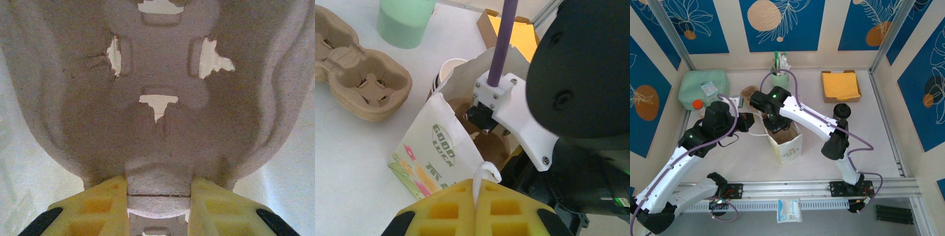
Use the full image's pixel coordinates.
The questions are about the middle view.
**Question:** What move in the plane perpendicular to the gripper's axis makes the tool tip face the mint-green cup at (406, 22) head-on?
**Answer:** Left: 13.9 cm, up: 7.8 cm.

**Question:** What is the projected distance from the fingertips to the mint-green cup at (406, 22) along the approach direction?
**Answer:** Approx. 36.4 cm.

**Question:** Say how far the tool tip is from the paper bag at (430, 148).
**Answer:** Approx. 9.3 cm.

